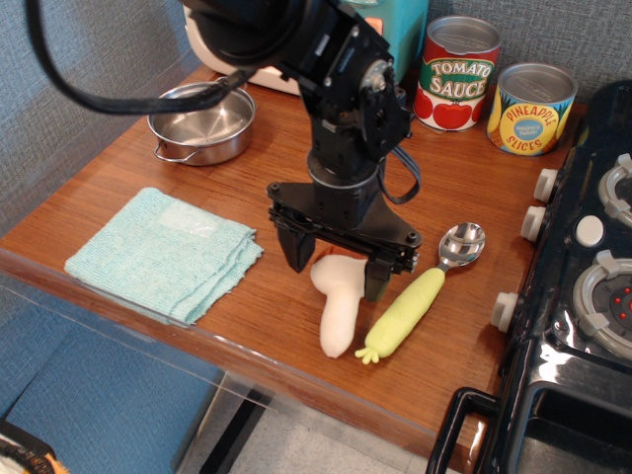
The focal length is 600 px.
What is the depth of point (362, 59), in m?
0.251
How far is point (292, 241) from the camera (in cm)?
38.5
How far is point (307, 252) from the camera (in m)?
0.418
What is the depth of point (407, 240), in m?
0.350
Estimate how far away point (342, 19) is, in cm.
23.9
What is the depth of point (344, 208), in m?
0.340
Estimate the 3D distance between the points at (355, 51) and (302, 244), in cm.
17.9
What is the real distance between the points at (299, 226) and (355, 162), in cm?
8.6
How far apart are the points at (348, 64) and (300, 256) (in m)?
0.183
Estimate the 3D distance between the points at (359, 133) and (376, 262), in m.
0.094
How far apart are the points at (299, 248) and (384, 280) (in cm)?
6.4
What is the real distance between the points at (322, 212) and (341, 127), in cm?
7.1
